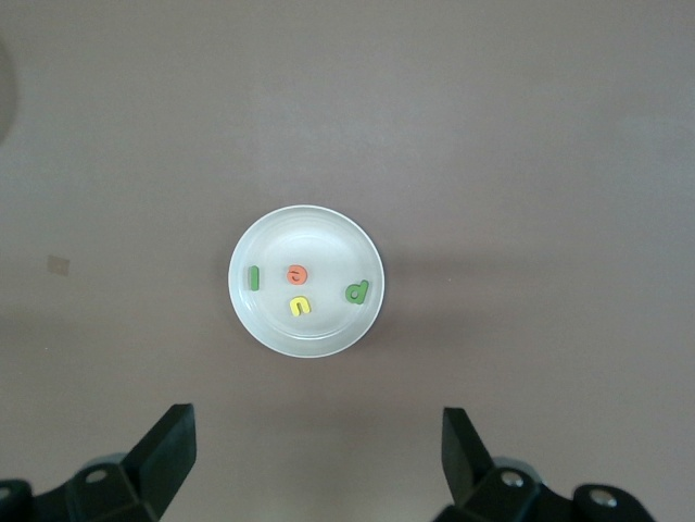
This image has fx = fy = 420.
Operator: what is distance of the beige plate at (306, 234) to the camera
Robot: 54.5 centimetres
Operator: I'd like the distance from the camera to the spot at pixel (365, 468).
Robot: 59.7 centimetres
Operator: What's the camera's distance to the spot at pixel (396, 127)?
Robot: 52.4 centimetres
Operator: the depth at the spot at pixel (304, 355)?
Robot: 55.1 centimetres
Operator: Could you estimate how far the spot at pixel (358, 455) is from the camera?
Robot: 59.5 centimetres
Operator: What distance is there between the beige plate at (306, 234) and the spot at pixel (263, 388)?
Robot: 22.6 centimetres
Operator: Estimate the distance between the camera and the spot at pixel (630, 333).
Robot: 55.3 centimetres
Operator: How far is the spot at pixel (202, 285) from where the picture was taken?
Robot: 56.5 centimetres
